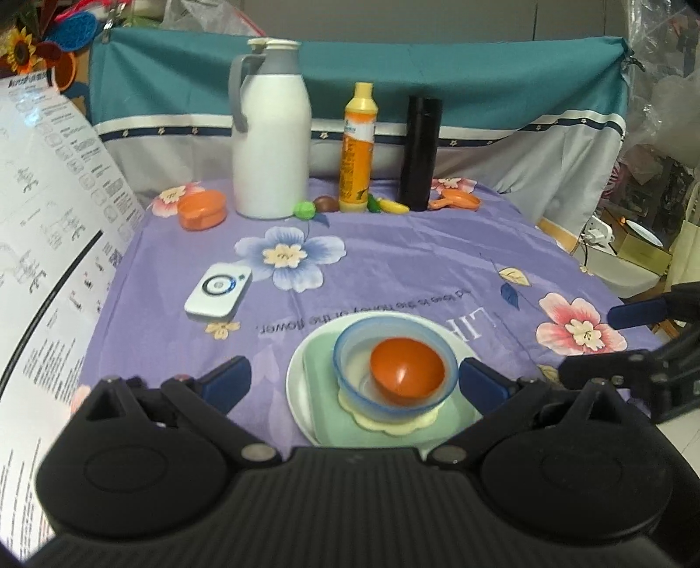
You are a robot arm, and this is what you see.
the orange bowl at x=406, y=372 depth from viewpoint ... 28 cm
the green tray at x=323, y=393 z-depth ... 27 cm
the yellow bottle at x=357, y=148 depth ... 52 cm
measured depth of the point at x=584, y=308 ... 41 cm
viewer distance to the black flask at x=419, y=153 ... 57 cm
